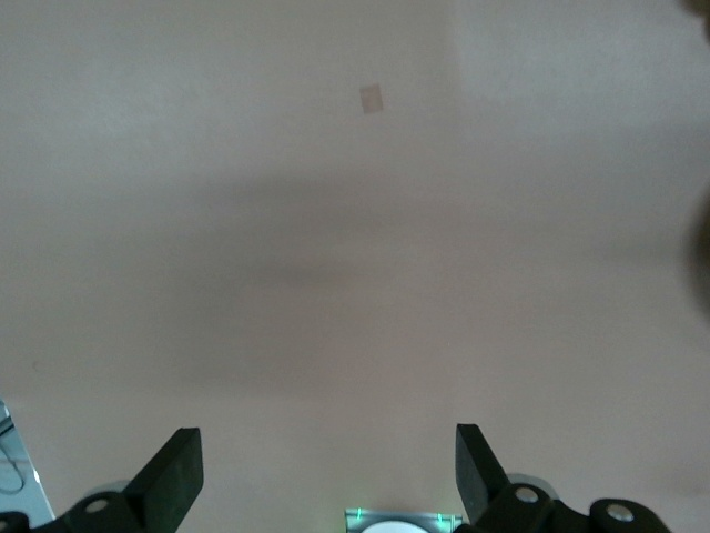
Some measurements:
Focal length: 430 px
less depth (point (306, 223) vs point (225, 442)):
point (306, 223)
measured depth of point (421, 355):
23.6 inches
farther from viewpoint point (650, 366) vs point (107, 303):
point (107, 303)
